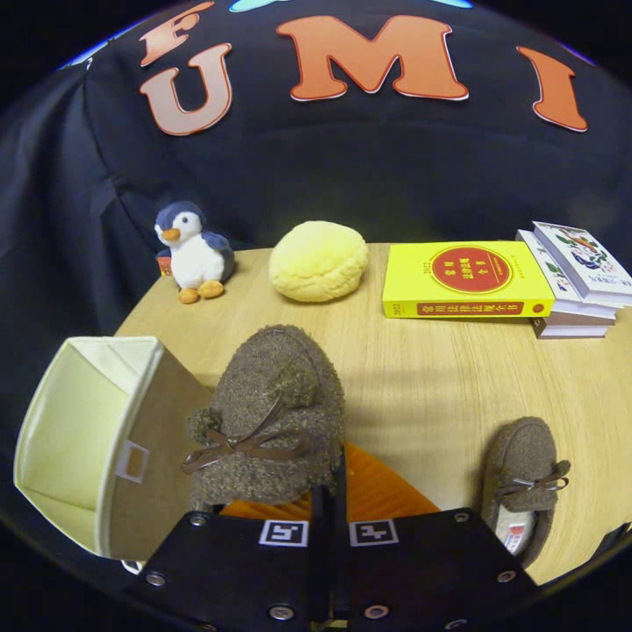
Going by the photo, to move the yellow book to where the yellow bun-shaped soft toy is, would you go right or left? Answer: left
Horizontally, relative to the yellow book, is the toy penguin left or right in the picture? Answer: left
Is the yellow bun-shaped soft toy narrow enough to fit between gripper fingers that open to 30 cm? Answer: yes
